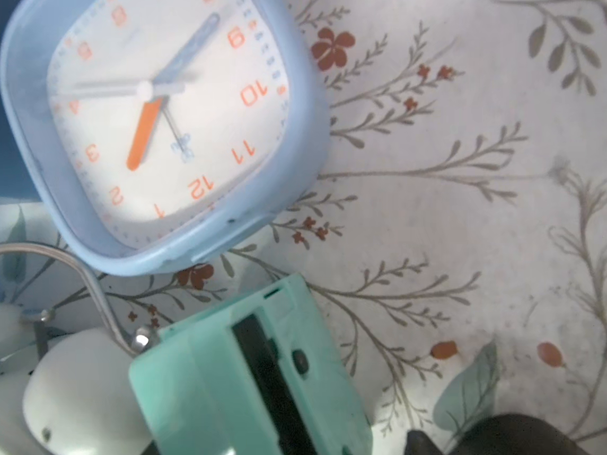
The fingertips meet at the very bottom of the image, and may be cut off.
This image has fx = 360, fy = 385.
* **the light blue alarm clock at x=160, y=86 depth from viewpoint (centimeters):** 11
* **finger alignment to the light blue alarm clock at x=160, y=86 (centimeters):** 4 to the left; 8 up
